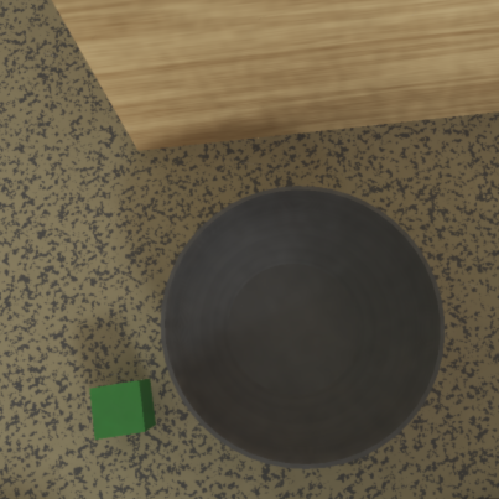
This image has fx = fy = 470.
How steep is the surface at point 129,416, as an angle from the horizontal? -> 0°.
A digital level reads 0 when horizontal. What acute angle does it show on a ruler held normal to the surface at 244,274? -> 52°.
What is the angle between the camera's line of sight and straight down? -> 13°.
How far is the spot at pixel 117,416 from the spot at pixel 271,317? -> 11.9 cm.
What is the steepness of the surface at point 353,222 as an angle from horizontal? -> 69°.
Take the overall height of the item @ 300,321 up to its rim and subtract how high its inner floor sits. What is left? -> 5.7 cm.
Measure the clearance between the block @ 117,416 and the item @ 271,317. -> 3.0 cm.
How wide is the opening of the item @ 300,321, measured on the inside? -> 15.5 cm.
